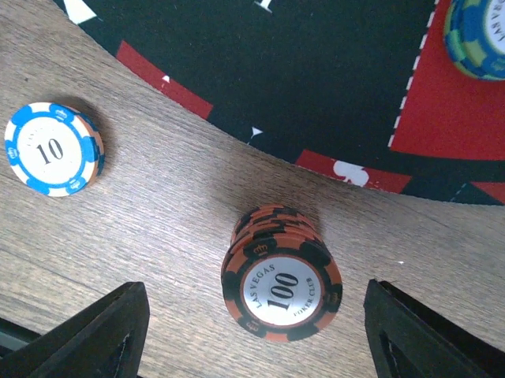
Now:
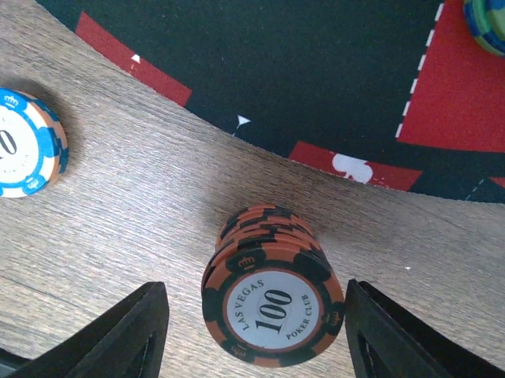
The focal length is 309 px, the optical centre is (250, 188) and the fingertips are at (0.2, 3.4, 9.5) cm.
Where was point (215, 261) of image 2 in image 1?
[234, 249]
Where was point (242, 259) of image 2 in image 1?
[257, 247]
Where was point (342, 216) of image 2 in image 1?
[341, 215]
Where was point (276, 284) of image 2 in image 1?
[285, 268]
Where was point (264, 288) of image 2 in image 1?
[275, 272]
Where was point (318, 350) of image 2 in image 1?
[320, 326]
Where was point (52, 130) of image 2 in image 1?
[93, 139]
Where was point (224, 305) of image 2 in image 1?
[241, 286]
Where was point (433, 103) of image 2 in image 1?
[420, 117]
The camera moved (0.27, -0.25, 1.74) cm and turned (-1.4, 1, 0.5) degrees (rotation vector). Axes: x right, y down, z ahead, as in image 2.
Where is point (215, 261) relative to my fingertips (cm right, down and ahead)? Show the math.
In image 1: (234, 249)
Lens distortion: small
Corrected for the turn = (234, 249) rotated by (1.4, -1, -0.5) degrees = (229, 241)
Parallax in y = 241 - 261 = -20 px
Pixels from centre = 241 - 188 = 53 px
Depth = (focal length * move down - pixels from centre * move ahead) / parallax = (309 * (-0.25) - 53 * 1.74) / (-20) = (-77.25 - 92.22) / (-20) = -169.47 / (-20) = 8.5 cm
Right of the camera = (x - centre x) * depth / focal length = (215 - 250) * 8.5 / 309 = -1.0 cm
Down from the camera = (y - centre y) * depth / focal length = (261 - 188) * 8.5 / 309 = 2.0 cm
Offset = (right, down, depth) - fingertips = (-1.0, 2.0, 8.5) - (0.2, 3.4, 9.5) = (-1.2, -1.4, -1.0) cm
Between the fingers? maybe
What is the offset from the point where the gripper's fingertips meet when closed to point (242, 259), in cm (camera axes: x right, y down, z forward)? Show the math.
In image 1: (257, 247)
Lens distortion: small
Corrected for the turn = (257, 247) rotated by (1.4, -1, -0.5) degrees = (252, 239)
Parallax in y = 239 - 259 = -20 px
Pixels from centre = 239 - 188 = 51 px
Depth = (focal length * move down - pixels from centre * move ahead) / parallax = (309 * (-0.25) - 51 * 1.74) / (-20) = (-77.25 - 88.74) / (-20) = -165.99 / (-20) = 8.3 cm
Right of the camera = (x - centre x) * depth / focal length = (242 - 250) * 8.3 / 309 = -0.2 cm
Down from the camera = (y - centre y) * depth / focal length = (259 - 188) * 8.3 / 309 = 1.9 cm
Offset = (right, down, depth) - fingertips = (-0.2, 1.9, 8.3) - (0.2, 3.4, 9.5) = (-0.4, -1.5, -1.2) cm
Between the fingers? no
